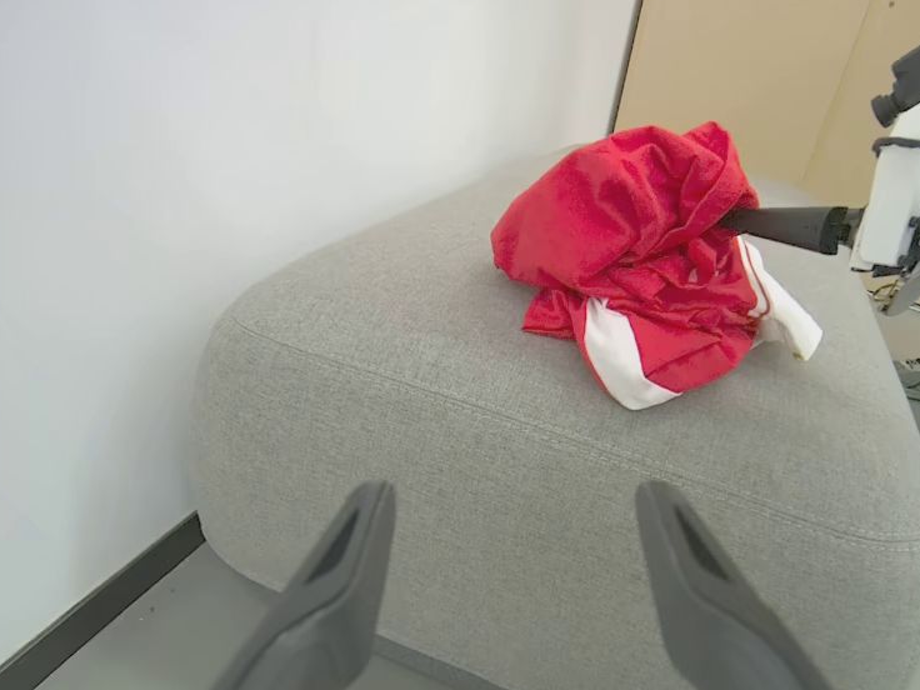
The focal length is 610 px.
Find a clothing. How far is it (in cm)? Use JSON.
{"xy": [641, 231], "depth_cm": 36.9}
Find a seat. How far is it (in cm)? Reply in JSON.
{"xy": [429, 356], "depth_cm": 41.1}
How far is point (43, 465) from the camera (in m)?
0.467
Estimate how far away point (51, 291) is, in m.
0.425
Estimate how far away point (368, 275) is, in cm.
47.0
